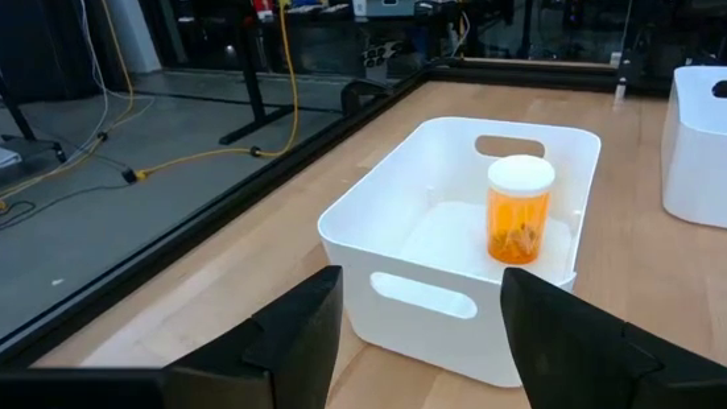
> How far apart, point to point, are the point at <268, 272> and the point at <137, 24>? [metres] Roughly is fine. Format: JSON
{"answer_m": 4.79}
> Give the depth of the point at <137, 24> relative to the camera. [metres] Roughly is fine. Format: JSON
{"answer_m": 4.26}
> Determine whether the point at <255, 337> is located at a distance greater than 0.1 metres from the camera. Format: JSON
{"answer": false}
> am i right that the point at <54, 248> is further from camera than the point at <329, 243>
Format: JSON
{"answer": true}
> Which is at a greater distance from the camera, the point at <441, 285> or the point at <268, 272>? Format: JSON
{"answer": "point at <268, 272>"}
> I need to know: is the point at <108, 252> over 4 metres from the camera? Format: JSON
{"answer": false}
